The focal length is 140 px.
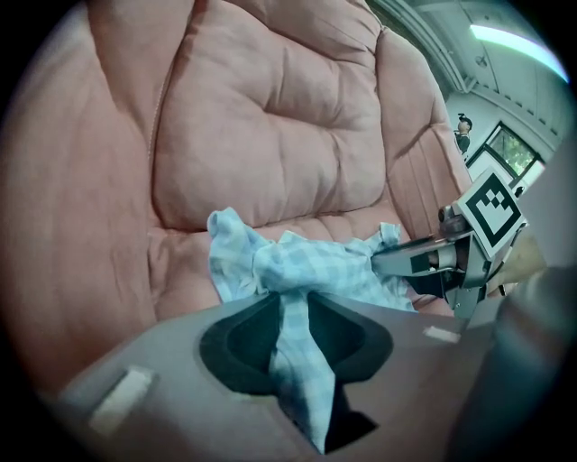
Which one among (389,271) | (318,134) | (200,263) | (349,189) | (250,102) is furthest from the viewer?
(349,189)

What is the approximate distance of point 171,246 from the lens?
8.7cm

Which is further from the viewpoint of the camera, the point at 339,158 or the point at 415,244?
the point at 339,158

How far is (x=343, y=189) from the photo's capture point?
0.218 metres

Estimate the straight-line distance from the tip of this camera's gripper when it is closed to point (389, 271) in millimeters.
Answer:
129

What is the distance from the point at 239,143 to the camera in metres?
0.116

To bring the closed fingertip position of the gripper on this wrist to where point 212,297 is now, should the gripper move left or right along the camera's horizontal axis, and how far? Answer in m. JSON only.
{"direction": "left", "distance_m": 0.067}

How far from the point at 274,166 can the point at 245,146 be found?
4.0cm

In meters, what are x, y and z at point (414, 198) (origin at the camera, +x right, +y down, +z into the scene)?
(0.236, -0.054, 0.210)

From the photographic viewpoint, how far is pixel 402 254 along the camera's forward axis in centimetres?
13.8

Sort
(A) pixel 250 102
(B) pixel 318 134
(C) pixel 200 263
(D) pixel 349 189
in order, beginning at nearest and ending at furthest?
(C) pixel 200 263
(A) pixel 250 102
(B) pixel 318 134
(D) pixel 349 189

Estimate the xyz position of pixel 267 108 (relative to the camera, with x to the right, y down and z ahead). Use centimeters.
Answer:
(-3.1, -14.9, 14.1)

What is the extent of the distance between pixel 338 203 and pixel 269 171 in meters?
0.139

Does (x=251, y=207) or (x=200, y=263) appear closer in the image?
(x=200, y=263)

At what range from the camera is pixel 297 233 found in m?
0.188

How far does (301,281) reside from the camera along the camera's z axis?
106 millimetres

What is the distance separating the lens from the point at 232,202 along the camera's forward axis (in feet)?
0.410

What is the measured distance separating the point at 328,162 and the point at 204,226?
18.6cm

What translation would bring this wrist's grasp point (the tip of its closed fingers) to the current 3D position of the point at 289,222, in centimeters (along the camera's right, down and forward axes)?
(-1.1, -5.8, 8.5)

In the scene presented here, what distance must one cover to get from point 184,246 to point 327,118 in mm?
259

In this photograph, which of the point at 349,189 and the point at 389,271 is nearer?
the point at 389,271

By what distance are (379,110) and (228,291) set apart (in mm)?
382

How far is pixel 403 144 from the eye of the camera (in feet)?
0.696

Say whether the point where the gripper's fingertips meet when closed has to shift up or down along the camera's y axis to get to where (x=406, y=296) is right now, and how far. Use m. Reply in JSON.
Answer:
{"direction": "down", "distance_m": 0.062}

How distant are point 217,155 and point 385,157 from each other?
0.306 meters

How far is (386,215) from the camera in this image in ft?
0.782

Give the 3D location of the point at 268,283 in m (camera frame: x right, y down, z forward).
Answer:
(-0.019, 0.046, 0.104)
